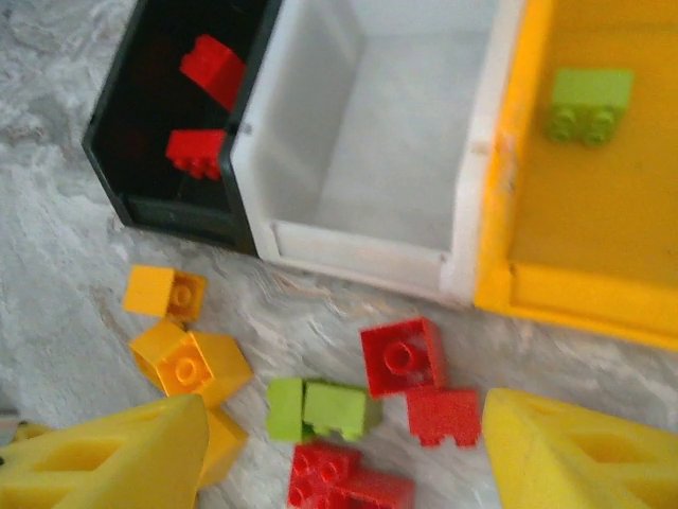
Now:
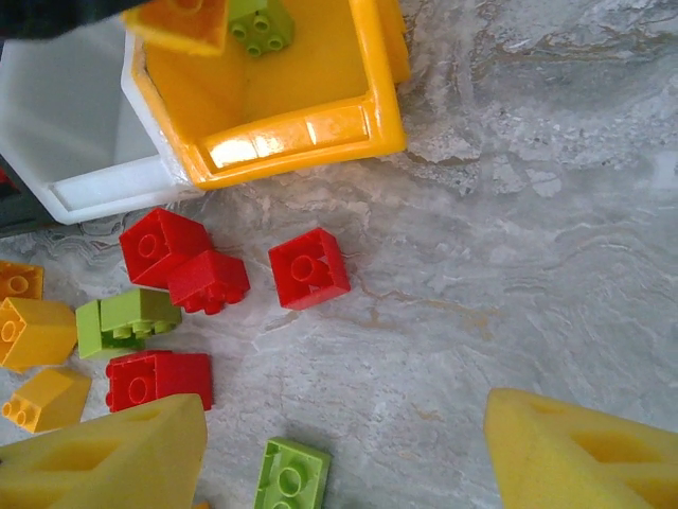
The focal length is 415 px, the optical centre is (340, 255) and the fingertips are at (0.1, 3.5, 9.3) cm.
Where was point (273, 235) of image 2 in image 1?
[529, 375]
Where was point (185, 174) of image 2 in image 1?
[473, 292]
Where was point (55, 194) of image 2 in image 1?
[275, 235]
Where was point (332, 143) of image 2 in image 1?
out of view
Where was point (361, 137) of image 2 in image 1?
out of view
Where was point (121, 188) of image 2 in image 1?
[364, 262]
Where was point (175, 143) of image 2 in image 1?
[487, 263]
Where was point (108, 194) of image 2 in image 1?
[342, 261]
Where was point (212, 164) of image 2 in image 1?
[514, 296]
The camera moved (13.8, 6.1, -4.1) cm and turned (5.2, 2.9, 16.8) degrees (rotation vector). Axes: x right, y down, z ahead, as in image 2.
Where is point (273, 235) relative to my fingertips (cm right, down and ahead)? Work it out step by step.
Same point in image 1: (529, 375)
Lens distortion: small
Corrected for the turn = (529, 375) rotated by (-5.2, -2.9, -16.8) degrees = (540, 355)
Disparity in x = 540 − 273 = 267 px
Pixels from centre = 540 − 340 = 200 px
Depth = (focal length × move right − pixels from centre × move ahead) ÷ disparity = (415 × 13.8 − 200 × (-4.1)) ÷ 267 = (5727 − (-820)) ÷ 267 = 6547 ÷ 267 = 24.5 cm
Right of the camera = (x − centre x) × depth ÷ focal length = (273 − 340) × 24.5 ÷ 415 = -4.0 cm
Down from the camera = (y − centre y) × depth ÷ focal length = (235 − 255) × 24.5 ÷ 415 = -1.2 cm
From the fingertips = (right, down, depth) − fingertips = (-4.0, -1.2, 24.5) − (0.1, 3.5, 9.3) = (-4.1, -4.7, 15.2) cm
Between the fingers? no
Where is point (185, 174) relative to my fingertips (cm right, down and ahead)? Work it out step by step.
Same point in image 1: (473, 292)
Lens distortion: small
Corrected for the turn = (473, 292) rotated by (-5.2, -2.9, -16.8) degrees = (462, 292)
Disparity in x = 462 − 185 = 277 px
Pixels from centre = 462 − 340 = 122 px
Depth = (focal length × move right − pixels from centre × move ahead) ÷ disparity = (415 × 13.8 − 122 × (-4.1)) ÷ 277 = (5727 − (-500.2)) ÷ 277 = 6227.2 ÷ 277 = 22.5 cm
Right of the camera = (x − centre x) × depth ÷ focal length = (185 − 340) × 22.5 ÷ 415 = -8.4 cm
Down from the camera = (y − centre y) × depth ÷ focal length = (174 − 255) × 22.5 ÷ 415 = -4.4 cm
From the fingertips = (right, down, depth) − fingertips = (-8.4, -4.4, 22.5) − (0.1, 3.5, 9.3) = (-8.5, -7.9, 13.2) cm
Between the fingers? no
